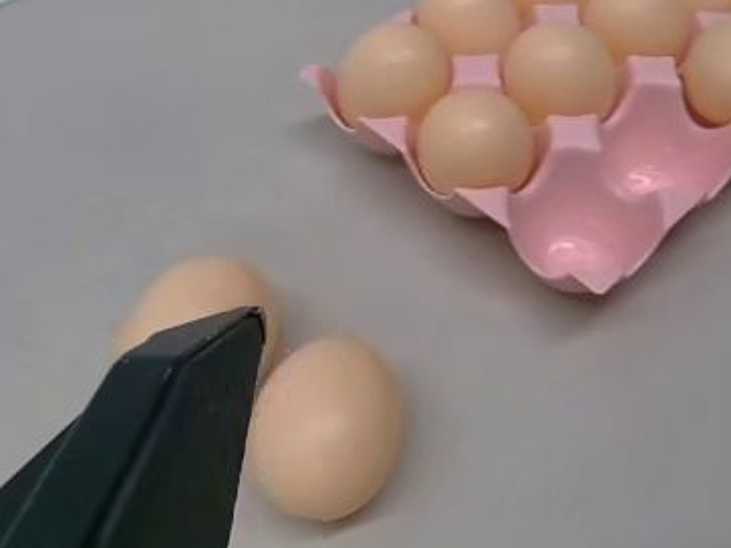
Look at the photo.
farther from viewpoint the spot at pixel (89, 407) vs the spot at pixel (293, 236): The spot at pixel (293, 236).
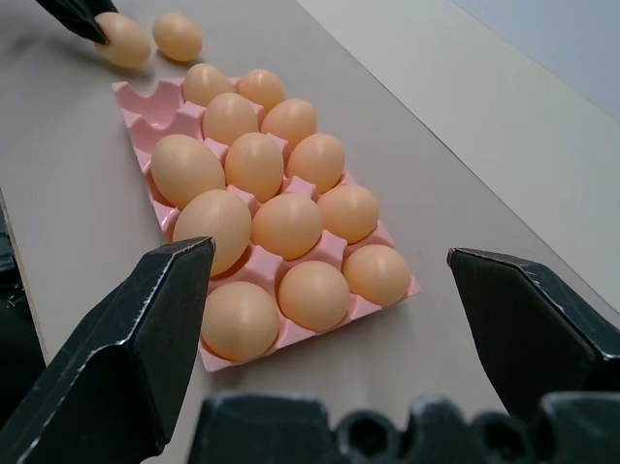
farther from viewpoint the spot at pixel (310, 190) vs the spot at pixel (551, 316): The spot at pixel (310, 190).
